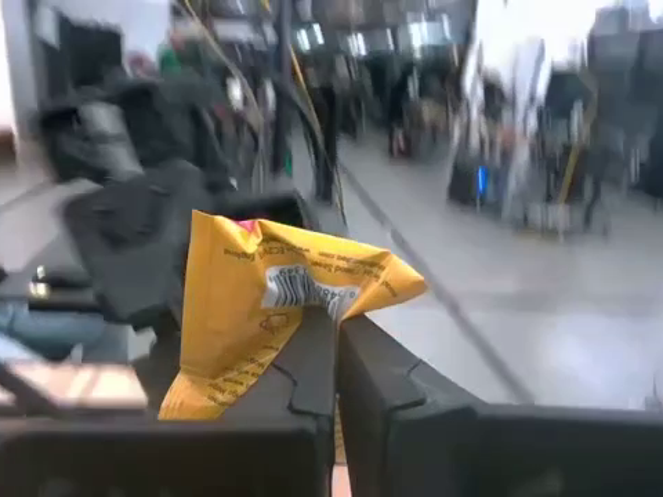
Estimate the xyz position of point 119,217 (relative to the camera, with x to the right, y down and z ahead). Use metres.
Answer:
(-0.091, -0.013, 0.184)

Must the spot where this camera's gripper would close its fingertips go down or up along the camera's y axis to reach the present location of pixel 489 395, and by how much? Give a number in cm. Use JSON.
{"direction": "down", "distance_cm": 70.0}

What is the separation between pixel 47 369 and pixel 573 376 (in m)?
2.52

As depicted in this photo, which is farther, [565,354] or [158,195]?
[565,354]

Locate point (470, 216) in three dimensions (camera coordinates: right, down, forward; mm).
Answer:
(1524, -359, 5146)

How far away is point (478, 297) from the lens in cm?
322.3

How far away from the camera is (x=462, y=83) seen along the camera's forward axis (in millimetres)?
5205

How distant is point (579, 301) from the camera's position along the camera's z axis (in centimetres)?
334.2

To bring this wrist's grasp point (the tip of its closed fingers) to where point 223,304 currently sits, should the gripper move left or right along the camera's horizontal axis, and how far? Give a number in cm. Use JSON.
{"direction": "left", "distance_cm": 2.6}

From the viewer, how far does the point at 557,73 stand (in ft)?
15.59

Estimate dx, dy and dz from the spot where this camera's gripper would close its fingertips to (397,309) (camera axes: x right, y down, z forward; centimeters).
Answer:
(41.2, 37.8, 282.3)

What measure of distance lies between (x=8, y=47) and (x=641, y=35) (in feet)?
21.23

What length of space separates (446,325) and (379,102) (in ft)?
12.25

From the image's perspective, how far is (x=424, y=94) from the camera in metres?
5.59

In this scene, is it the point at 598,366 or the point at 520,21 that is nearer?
the point at 598,366

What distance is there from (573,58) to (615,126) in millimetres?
818

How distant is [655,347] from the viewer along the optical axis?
112.44 inches

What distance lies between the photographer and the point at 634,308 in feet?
10.94

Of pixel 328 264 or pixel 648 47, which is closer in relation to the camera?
pixel 328 264

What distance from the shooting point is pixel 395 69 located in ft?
18.32

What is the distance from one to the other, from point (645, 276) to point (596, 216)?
1.39 metres

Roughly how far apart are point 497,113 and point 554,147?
0.68m

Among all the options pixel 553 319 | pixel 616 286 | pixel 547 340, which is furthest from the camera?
pixel 616 286

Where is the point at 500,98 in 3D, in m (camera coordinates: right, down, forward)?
(1.817, -1.626, 5.043)

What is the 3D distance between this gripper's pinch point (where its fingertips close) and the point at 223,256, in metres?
0.03

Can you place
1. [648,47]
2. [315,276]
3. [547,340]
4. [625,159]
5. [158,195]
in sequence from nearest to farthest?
[315,276] → [158,195] → [547,340] → [648,47] → [625,159]

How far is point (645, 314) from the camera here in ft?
10.69
